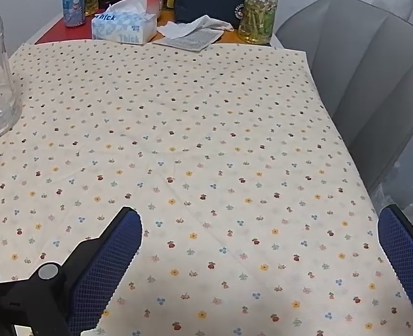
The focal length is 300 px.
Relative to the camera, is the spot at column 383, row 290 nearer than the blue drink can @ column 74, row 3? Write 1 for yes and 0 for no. 1
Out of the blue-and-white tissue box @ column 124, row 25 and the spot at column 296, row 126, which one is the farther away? The blue-and-white tissue box @ column 124, row 25
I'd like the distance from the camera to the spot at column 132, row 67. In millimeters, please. 547 mm
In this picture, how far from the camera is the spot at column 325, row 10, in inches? 27.5 in
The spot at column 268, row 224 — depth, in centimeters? 32.7 cm
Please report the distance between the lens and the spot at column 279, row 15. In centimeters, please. 102.5 cm
